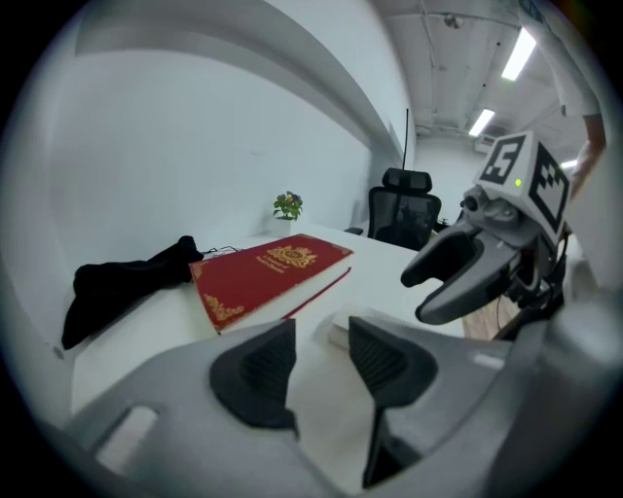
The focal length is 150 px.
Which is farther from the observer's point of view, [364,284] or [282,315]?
[364,284]

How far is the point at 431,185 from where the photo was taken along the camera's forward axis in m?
0.771

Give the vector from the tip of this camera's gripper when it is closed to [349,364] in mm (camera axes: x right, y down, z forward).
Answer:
(28, 72, 21)

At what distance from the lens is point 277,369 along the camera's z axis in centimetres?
7.2

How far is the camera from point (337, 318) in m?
0.160

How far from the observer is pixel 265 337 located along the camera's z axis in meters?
0.069

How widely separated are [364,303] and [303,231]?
0.394m

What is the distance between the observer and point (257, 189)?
0.445 metres

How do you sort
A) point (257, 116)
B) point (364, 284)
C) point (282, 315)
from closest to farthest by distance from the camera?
point (282, 315) < point (364, 284) < point (257, 116)

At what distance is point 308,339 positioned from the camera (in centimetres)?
16.0

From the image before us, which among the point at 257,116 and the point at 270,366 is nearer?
the point at 270,366

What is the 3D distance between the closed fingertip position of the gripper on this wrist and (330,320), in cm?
9.5

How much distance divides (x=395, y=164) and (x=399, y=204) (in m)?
1.418

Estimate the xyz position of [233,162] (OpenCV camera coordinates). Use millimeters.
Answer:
(-238, -243, 352)

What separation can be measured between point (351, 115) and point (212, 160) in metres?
0.883

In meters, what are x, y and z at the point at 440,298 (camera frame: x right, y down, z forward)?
(0.098, 0.040, 0.093)

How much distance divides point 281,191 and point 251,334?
0.535m

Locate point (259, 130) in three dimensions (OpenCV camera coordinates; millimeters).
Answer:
(-180, -370, 374)

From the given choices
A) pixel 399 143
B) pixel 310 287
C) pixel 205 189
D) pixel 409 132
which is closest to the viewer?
pixel 310 287

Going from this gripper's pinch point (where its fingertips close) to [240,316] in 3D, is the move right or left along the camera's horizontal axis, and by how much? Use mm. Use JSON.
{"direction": "left", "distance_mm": 82}

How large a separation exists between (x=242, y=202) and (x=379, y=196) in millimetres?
902

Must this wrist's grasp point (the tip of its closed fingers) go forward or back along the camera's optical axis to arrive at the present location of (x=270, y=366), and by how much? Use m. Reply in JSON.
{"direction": "back", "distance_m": 0.044}

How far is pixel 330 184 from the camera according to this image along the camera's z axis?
764 millimetres

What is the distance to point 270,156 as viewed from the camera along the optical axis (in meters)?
0.438

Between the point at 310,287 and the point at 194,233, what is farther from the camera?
the point at 194,233

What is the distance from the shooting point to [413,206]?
884mm

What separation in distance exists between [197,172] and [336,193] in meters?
0.702
